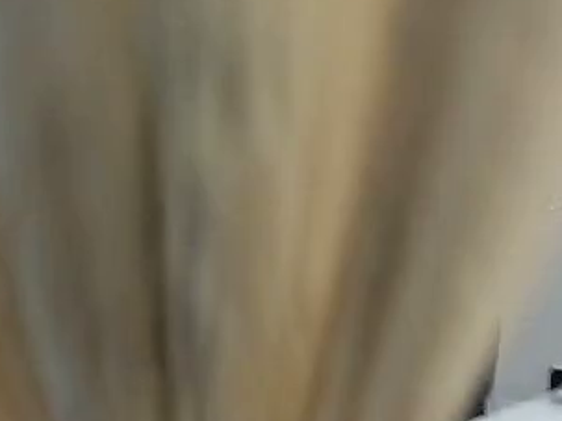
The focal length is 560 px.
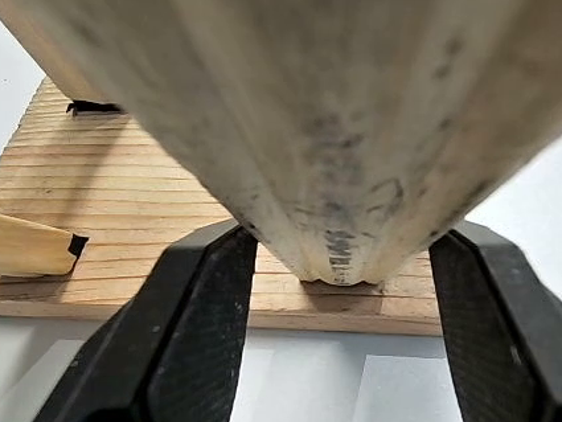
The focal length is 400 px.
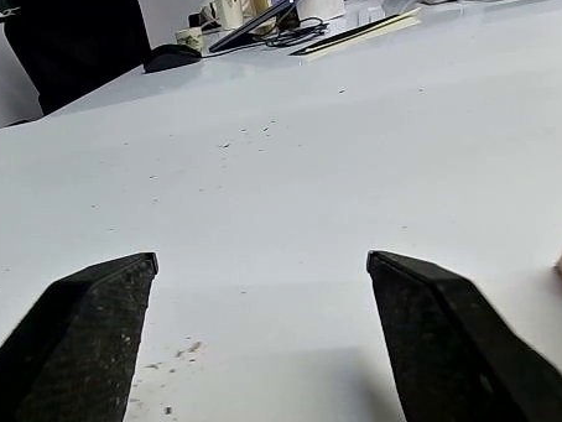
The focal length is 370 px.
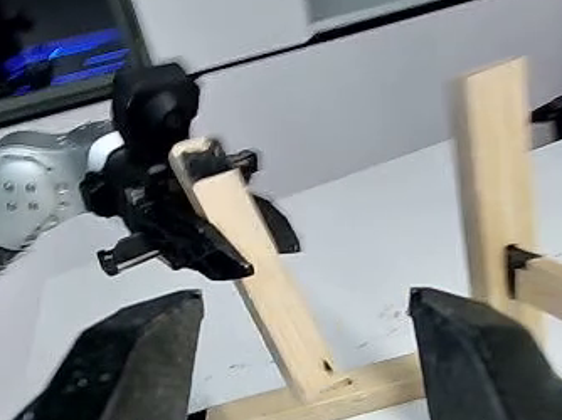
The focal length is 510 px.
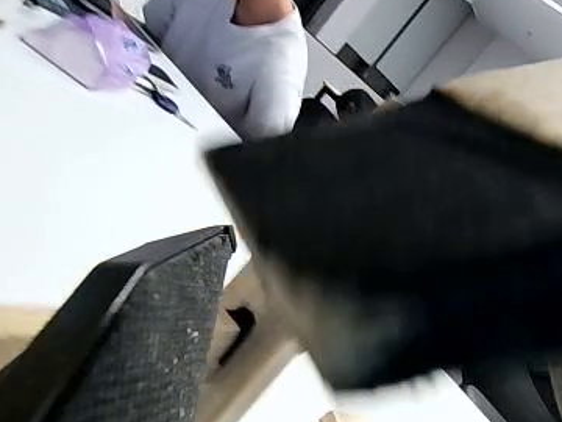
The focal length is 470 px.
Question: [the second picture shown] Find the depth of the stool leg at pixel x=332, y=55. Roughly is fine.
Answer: 3 centimeters.

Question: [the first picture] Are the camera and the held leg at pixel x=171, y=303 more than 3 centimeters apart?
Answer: Yes.

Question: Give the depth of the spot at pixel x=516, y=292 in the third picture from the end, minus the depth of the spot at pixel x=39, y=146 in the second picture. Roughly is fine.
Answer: -7 centimeters.

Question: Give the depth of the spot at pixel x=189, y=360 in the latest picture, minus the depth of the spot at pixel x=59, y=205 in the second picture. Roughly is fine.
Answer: -8 centimeters.

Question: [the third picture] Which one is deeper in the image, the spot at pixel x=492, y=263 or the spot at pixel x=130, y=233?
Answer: The spot at pixel x=130, y=233.

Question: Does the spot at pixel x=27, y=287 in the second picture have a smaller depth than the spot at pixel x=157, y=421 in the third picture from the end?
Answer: No.

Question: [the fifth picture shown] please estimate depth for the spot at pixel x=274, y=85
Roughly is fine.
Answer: 99 centimeters.

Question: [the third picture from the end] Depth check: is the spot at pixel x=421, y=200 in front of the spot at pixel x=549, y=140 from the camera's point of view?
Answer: Yes.

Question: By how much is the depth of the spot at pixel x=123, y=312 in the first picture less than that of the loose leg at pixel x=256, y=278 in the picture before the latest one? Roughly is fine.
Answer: 22 centimeters.

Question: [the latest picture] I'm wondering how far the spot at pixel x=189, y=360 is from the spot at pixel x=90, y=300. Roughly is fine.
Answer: 2 centimeters.

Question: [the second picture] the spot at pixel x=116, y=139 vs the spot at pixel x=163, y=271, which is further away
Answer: The spot at pixel x=116, y=139.

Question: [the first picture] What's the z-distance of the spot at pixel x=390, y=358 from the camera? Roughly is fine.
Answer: 6 centimeters.

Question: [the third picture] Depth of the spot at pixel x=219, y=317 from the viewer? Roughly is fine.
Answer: 12 centimeters.

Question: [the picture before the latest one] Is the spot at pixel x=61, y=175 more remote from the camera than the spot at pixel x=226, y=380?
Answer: No.

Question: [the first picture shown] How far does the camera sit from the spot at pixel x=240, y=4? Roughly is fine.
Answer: 5 centimeters.

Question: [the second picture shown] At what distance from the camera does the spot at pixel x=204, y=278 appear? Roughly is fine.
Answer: 7 centimeters.

